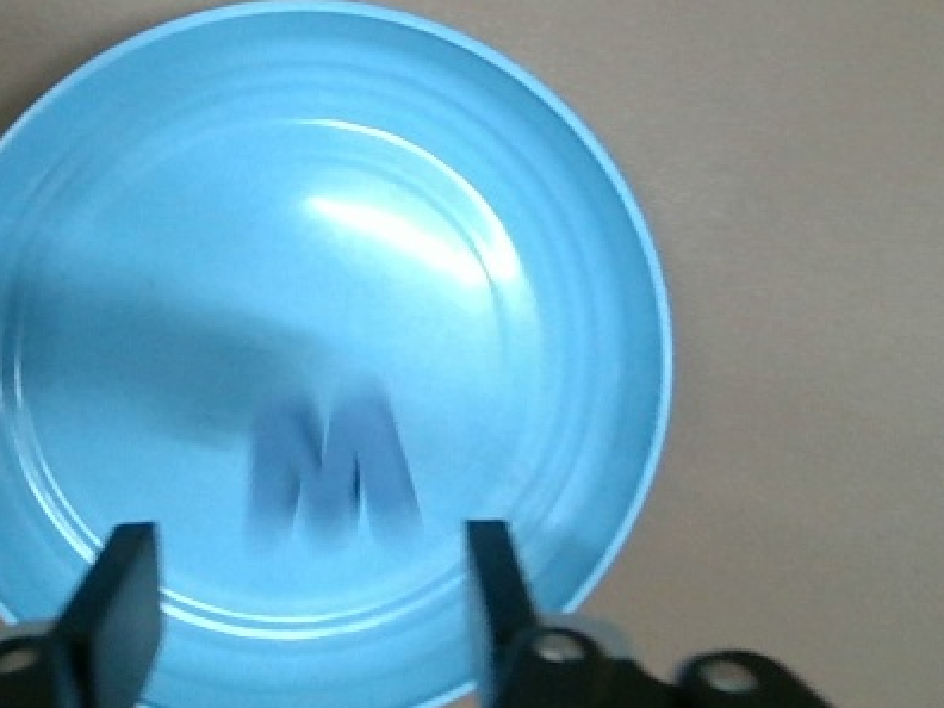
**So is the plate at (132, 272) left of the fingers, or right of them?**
Left, that's it.

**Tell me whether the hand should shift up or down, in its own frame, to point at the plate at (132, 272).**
Go up.

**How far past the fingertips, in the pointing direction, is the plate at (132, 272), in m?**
Looks like 0.089 meters.

